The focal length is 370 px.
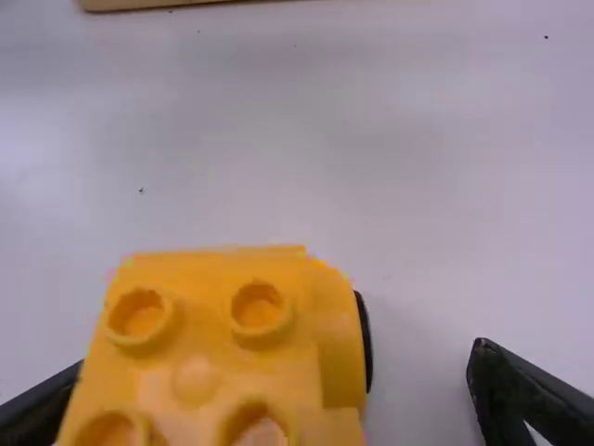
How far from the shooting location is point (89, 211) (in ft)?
0.516

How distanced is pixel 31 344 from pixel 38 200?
0.248ft

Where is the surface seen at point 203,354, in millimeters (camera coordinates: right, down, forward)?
(-17, 23, 66)

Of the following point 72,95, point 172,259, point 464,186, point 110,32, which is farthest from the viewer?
point 110,32

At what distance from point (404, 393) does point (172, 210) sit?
0.370 feet

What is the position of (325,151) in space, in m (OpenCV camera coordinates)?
(0.013, -0.037, 0.178)

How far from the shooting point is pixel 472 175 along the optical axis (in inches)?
6.37

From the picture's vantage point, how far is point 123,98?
224mm

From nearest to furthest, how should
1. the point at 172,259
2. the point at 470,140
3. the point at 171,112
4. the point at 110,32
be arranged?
the point at 172,259
the point at 470,140
the point at 171,112
the point at 110,32

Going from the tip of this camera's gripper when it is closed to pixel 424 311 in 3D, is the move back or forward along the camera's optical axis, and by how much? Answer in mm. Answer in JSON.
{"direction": "forward", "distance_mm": 23}

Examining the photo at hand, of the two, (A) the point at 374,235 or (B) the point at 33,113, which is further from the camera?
(B) the point at 33,113

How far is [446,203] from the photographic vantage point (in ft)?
0.494

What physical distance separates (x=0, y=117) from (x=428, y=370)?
26.5 centimetres

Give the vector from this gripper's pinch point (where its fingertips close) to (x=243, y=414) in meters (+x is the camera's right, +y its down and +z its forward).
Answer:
(-0.010, -0.004, -0.036)

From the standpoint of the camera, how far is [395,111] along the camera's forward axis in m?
0.201

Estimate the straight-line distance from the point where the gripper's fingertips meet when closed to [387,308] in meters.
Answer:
0.039

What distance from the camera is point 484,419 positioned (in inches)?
3.29

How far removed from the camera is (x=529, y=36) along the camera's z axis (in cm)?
26.0

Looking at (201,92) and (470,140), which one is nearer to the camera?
(470,140)

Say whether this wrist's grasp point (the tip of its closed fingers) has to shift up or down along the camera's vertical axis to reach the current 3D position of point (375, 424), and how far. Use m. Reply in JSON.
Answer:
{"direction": "down", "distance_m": 0.018}

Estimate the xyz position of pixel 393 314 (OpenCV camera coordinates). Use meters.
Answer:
(0.031, 0.028, 0.118)

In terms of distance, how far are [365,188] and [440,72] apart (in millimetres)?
123

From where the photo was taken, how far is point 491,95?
207 mm

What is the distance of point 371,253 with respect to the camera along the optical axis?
13.5cm

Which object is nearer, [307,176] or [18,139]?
[307,176]

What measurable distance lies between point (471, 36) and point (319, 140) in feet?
0.559

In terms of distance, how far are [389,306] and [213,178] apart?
9.7 centimetres
